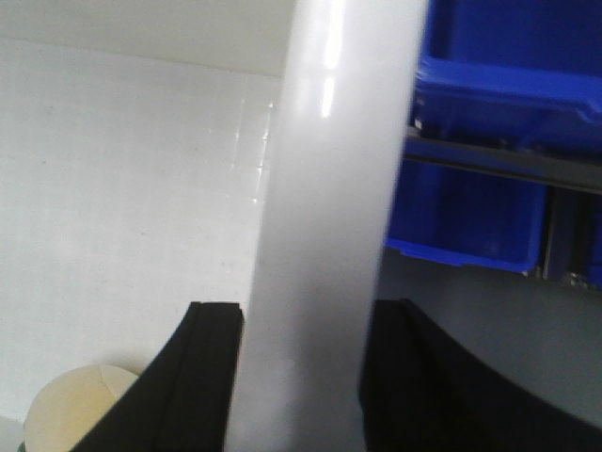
> Estimate how far the spot at pixel (458, 381) lies from the spot at pixel (190, 281) in the physical scene.
[a] 24.1 centimetres
[b] 16.5 centimetres
[a]
> depth of the spot at pixel (469, 225)
[a] 220.7 centimetres
[b] 104.0 centimetres
[b]
> If you measured straight from the spot at pixel (189, 380) to the spot at pixel (163, 118) with a ruler, what would you get?
[a] 12.0 centimetres
[b] 5.9 centimetres
[c] 24.3 centimetres
[c]
> Tell me how far into the scene the spot at pixel (190, 281) sits, measured from the camera.
[a] 30.1 centimetres
[b] 54.0 centimetres
[c] 16.7 centimetres
[a]
> Of the two, the spot at pixel (163, 118) and the spot at pixel (367, 237), which one is farther back?
[a] the spot at pixel (367, 237)
[b] the spot at pixel (163, 118)
[b]
> Depth estimate for the spot at pixel (136, 257), please.
[a] 49.0 centimetres
[b] 30.7 centimetres
[c] 78.4 centimetres
[d] 125.2 centimetres
[b]
> dist the spot at pixel (469, 225) to the spot at pixel (367, 237)?
[a] 102.5 centimetres
[b] 68.0 centimetres
[c] 45.1 centimetres
[d] 154.5 centimetres
[a]
